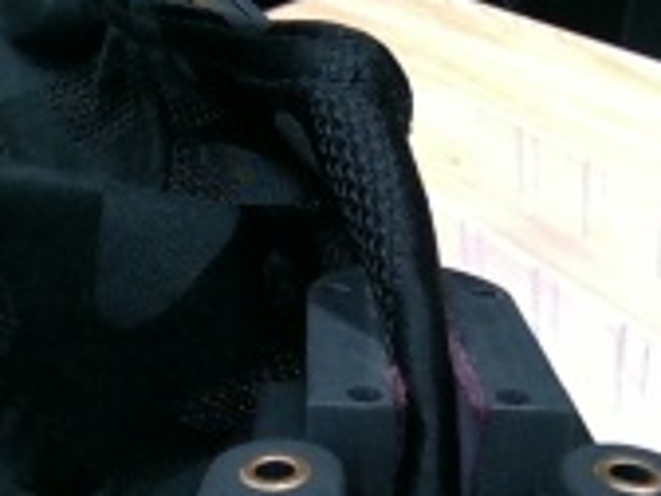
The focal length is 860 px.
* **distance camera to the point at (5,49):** 13 cm
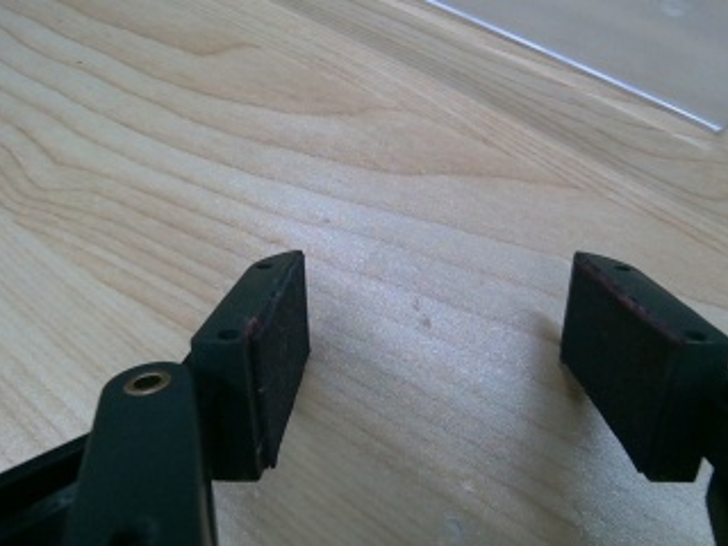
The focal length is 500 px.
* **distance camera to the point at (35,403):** 11 cm
